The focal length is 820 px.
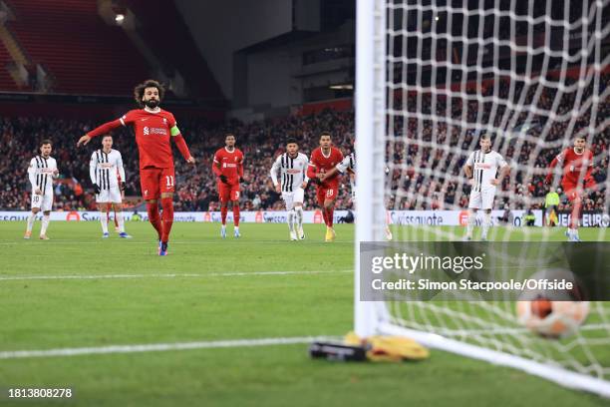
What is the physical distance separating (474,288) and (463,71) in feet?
6.55

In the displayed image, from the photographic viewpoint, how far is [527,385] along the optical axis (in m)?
3.52

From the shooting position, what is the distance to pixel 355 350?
4023mm

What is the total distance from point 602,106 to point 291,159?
12.2 meters

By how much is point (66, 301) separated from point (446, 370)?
349 centimetres

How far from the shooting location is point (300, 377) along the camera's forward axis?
12.1 ft

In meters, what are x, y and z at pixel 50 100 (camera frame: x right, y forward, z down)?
(-14.25, 45.81, -5.77)

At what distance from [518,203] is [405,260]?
19.7 metres

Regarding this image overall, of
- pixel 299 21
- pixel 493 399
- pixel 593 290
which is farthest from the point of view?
pixel 299 21

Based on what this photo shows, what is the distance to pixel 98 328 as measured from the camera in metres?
4.97

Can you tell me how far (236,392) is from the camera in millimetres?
3398

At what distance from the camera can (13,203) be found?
40.2m

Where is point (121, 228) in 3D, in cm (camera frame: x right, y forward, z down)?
(-398, 1772, 55)

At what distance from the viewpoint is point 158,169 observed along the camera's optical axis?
37.8 ft

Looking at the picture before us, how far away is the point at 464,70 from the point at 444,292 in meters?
1.87

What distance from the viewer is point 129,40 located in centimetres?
4928

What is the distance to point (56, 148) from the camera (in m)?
45.2

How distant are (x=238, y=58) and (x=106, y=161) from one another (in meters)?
33.2

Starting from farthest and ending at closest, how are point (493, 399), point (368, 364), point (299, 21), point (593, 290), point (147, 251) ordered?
1. point (299, 21)
2. point (147, 251)
3. point (593, 290)
4. point (368, 364)
5. point (493, 399)

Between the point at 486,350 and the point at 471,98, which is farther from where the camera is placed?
the point at 471,98

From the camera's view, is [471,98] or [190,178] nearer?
[471,98]

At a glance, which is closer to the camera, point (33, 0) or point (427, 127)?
point (427, 127)

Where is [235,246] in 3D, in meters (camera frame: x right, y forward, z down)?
(-1.17, 13.85, 0.73)
